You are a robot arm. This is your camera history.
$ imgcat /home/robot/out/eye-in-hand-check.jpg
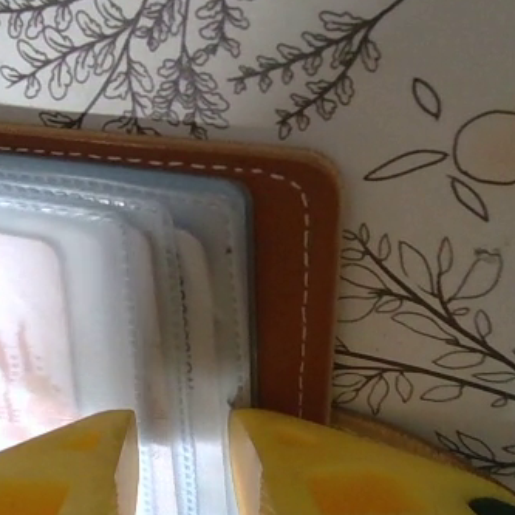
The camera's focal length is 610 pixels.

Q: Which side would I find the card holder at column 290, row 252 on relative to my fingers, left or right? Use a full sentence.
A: Measured against the claw, the card holder at column 290, row 252 lies right.
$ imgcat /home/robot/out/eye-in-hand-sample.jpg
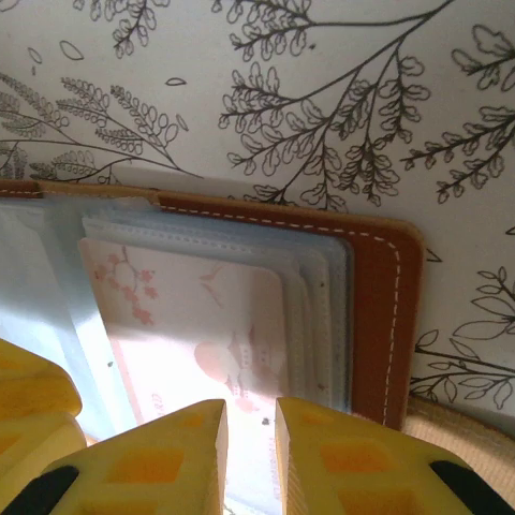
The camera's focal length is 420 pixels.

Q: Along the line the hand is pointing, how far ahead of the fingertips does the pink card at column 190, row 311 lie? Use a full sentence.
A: The remaining forward travel before the fingers are even with the pink card at column 190, row 311 is 0.5 in.
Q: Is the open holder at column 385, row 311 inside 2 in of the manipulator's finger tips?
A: Yes.
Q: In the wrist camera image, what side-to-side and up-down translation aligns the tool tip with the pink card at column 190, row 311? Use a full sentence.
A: In the wrist camera view, aligning the jaws with the pink card at column 190, row 311 takes a move of 0.5 in left and 0.8 in up.
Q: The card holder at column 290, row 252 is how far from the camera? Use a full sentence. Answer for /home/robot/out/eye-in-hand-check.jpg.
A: The depth at the card holder at column 290, row 252 is 3.1 in.
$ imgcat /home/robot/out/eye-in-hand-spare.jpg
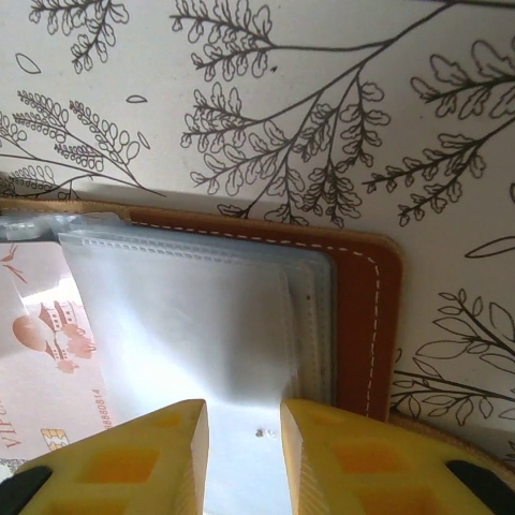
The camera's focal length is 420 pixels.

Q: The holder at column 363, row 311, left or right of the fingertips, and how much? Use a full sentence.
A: The lateral move that lines the hand up with the holder at column 363, row 311 is 0.8 in right.
